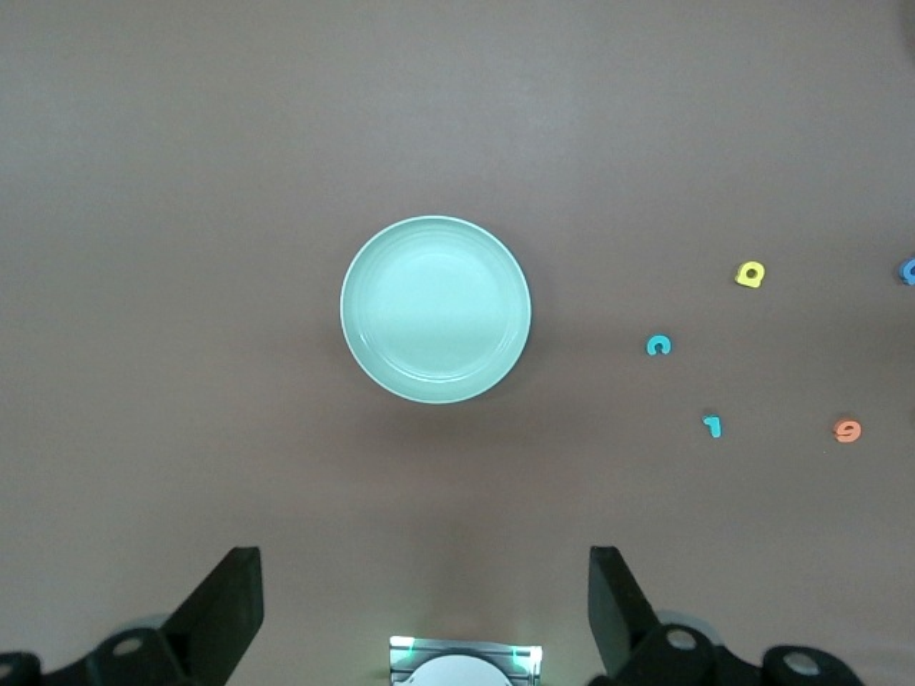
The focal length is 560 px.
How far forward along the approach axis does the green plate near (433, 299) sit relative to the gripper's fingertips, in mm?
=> About 436mm, forward only.
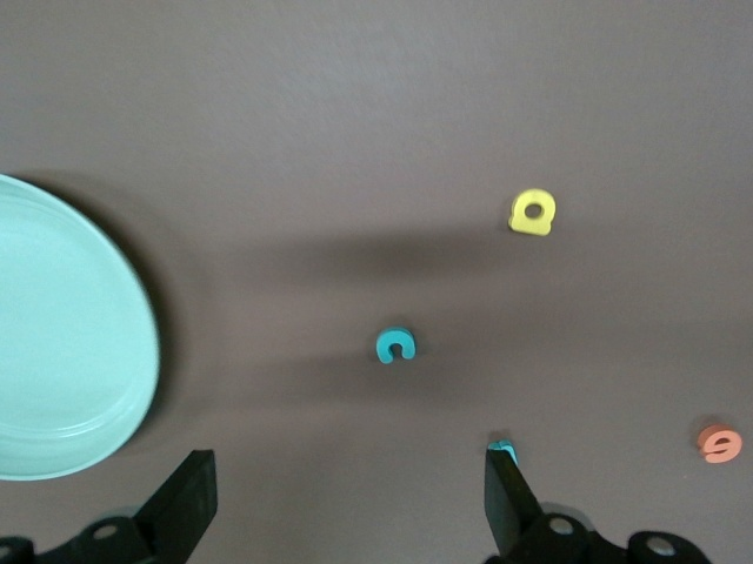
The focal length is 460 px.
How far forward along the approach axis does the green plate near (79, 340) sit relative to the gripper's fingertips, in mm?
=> About 128mm, forward only.
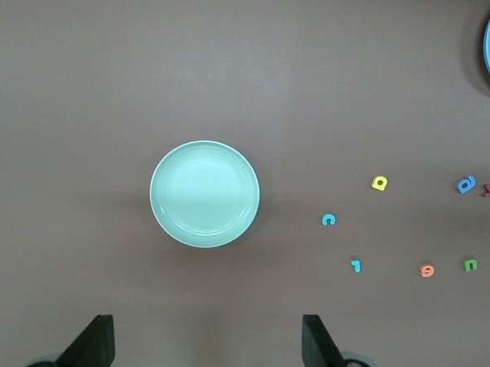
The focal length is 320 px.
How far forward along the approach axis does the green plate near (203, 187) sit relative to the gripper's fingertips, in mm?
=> About 436mm, forward only.
